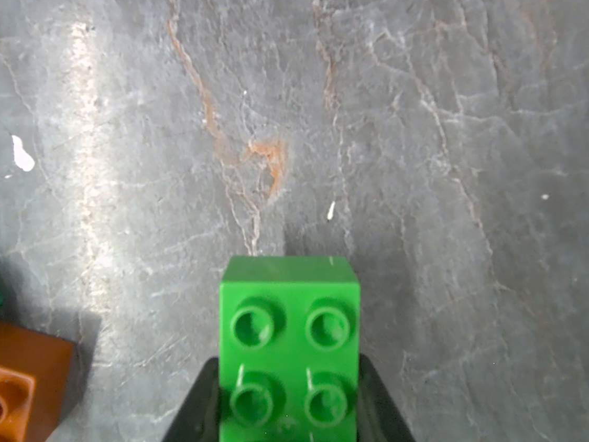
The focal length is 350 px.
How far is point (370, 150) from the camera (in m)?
0.12
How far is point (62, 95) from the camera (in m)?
0.12
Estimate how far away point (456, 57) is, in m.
0.12
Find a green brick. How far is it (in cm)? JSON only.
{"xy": [287, 299], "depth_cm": 7.9}
